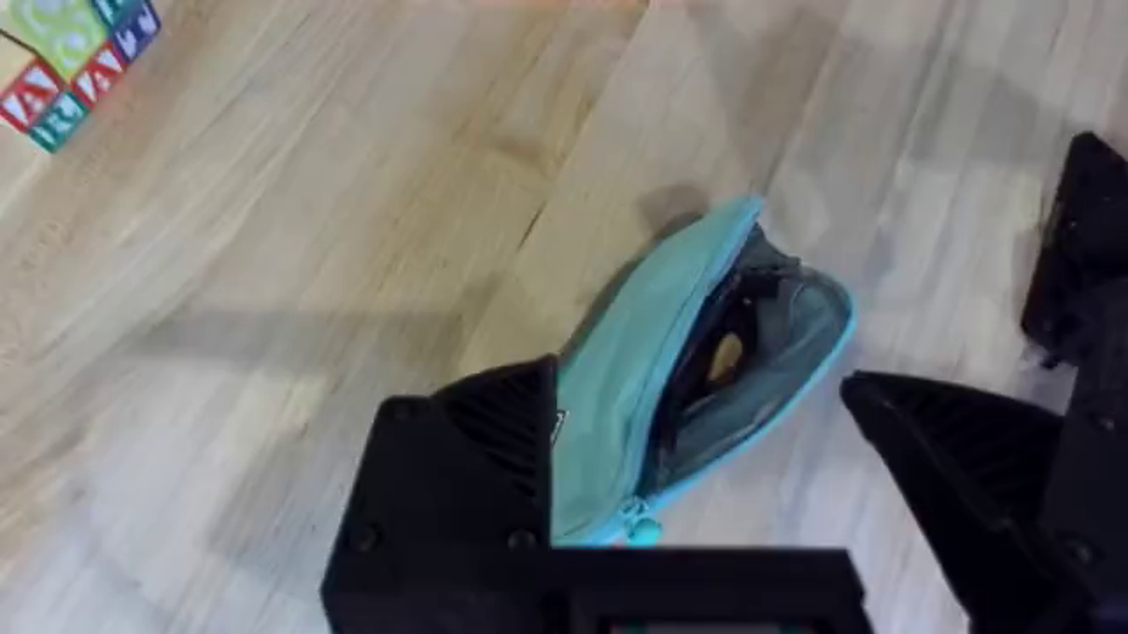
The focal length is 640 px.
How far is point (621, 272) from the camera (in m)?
0.41
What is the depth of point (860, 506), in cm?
44.7
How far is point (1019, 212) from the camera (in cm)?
52.3
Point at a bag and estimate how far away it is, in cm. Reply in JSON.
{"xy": [718, 335], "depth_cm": 39.1}
